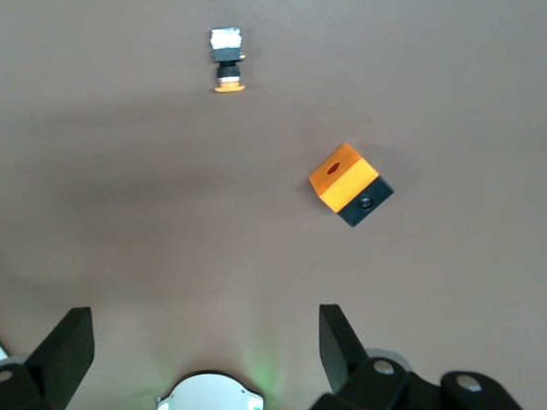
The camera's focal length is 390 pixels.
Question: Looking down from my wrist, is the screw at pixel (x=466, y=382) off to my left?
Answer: No

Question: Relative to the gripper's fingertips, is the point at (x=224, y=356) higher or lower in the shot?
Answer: Lower

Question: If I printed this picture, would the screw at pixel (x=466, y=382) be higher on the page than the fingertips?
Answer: No

